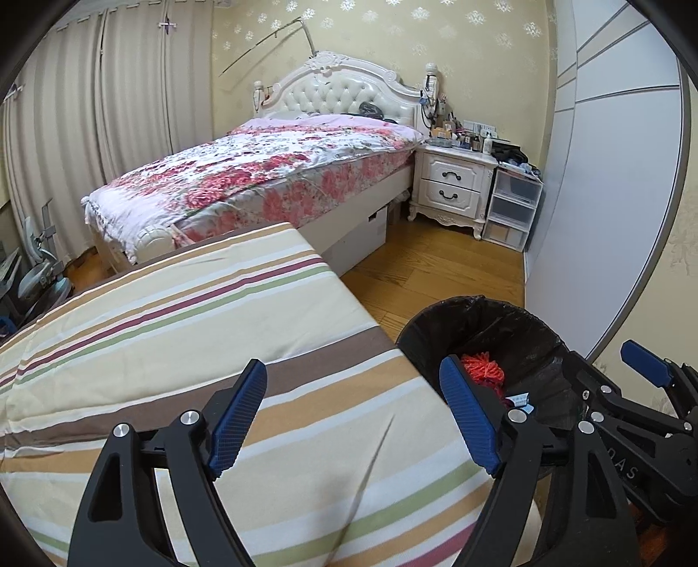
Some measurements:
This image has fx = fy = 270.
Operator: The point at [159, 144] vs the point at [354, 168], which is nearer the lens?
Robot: The point at [354, 168]
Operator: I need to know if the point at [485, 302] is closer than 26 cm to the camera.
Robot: No
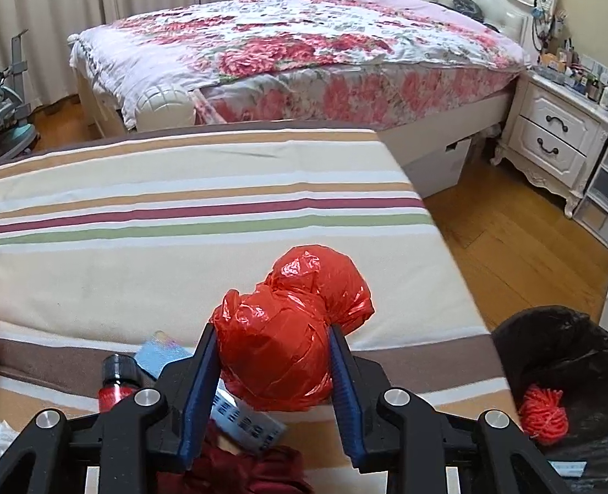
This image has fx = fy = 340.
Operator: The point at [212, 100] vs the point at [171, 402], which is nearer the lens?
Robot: The point at [171, 402]
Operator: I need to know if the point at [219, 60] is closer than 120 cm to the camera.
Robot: Yes
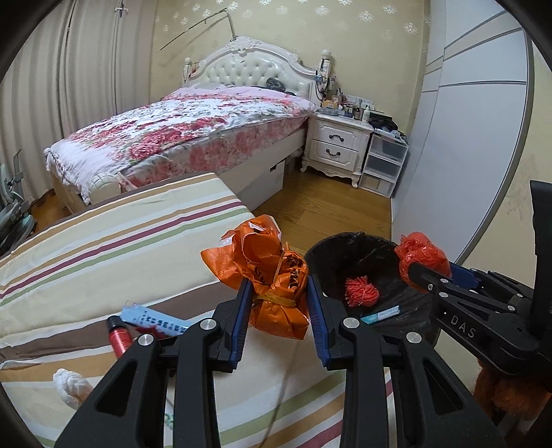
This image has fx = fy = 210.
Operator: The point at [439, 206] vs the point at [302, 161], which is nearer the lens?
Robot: The point at [439, 206]
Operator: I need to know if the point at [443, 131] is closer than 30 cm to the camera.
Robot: No
